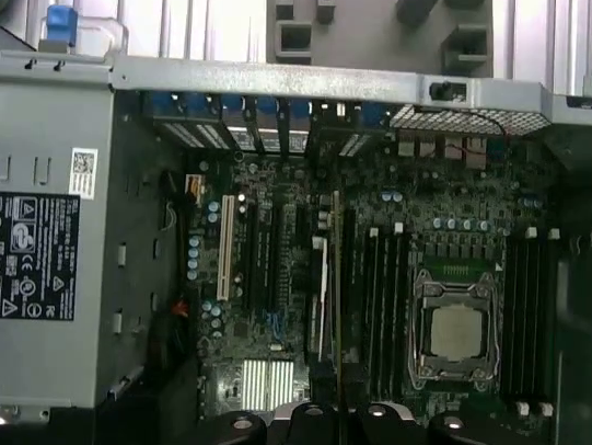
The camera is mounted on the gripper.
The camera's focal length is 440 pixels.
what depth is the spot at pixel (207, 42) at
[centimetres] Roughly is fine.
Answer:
roughly 39 cm
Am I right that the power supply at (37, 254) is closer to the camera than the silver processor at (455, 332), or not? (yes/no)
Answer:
yes
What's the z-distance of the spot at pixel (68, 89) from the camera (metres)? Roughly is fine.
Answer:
roughly 0.22 m
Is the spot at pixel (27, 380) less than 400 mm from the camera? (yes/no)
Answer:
yes
